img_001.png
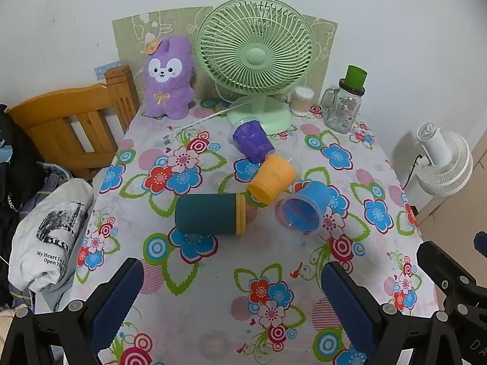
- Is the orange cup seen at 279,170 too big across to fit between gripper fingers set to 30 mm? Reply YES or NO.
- YES.
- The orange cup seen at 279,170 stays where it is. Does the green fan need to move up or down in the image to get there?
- Down.
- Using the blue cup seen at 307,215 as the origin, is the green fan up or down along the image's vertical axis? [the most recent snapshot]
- Up.
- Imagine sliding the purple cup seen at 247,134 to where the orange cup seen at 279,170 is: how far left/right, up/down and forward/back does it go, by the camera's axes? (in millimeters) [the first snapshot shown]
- 50 mm to the right, then 80 mm down, then 61 mm back.
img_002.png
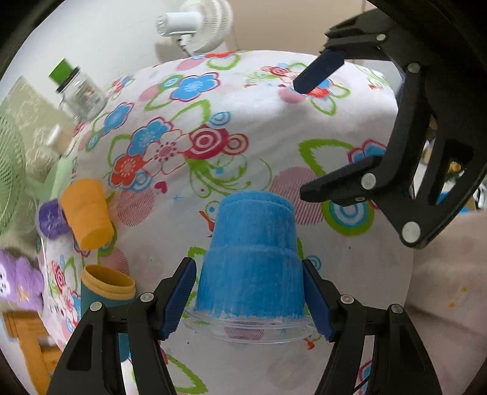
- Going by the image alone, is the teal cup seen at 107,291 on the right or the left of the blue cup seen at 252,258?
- Left.
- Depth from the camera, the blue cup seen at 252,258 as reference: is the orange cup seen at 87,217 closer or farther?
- Farther.
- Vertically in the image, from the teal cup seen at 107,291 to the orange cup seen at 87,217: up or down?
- Up.
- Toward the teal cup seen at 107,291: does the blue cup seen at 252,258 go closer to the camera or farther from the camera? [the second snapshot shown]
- Farther.
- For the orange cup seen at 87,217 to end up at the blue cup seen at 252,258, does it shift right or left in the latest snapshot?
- Right.
